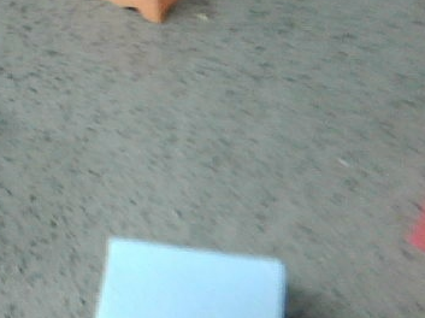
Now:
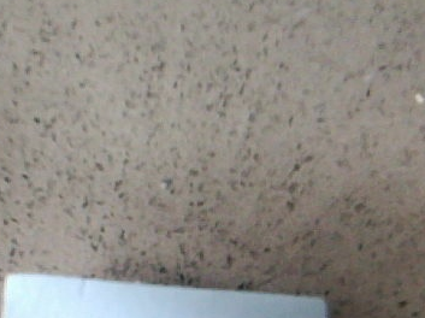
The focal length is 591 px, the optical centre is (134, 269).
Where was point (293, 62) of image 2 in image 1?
[263, 138]
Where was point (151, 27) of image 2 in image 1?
[169, 115]
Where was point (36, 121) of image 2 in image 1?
[91, 172]
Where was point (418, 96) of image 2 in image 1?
[345, 162]
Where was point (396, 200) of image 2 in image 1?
[332, 227]
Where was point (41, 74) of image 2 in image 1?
[95, 142]
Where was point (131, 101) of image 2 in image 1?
[155, 161]
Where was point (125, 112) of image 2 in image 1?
[151, 168]
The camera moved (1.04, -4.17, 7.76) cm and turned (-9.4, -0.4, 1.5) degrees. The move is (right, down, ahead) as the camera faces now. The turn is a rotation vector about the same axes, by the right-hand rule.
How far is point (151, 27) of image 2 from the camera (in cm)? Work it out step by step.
Match in image 1: (169, 115)
Lens distortion: small
Without the rotation = (169, 115) rotated by (9.4, 0.4, -1.5) degrees = (170, 5)
Shift in y = 5 − 27 = -22 px
Pixels from centre = 5 − 269 = -264 px
Depth = (focal length × move down − pixels from centre × move ahead) ÷ shift = (591 × (-4.17) − (-264) × 7.76) ÷ (-22) = (-2464.47 − (-2048.64)) ÷ (-22) = -415.83 ÷ (-22) = 18.9 cm
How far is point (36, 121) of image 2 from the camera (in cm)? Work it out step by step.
Match in image 1: (91, 172)
Lens distortion: small
Without the rotation = (91, 172) rotated by (9.4, 0.4, -1.5) degrees = (90, 70)
Shift in x = 90 − 36 = 54 px
Pixels from centre = 90 − 134 = -44 px
Depth = (focal length × move right − pixels from centre × move ahead) ÷ shift = (591 × 1.04 − (-44) × 7.76) ÷ 54 = (614.64 − (-341.44)) ÷ 54 = 956.08 ÷ 54 = 17.7 cm
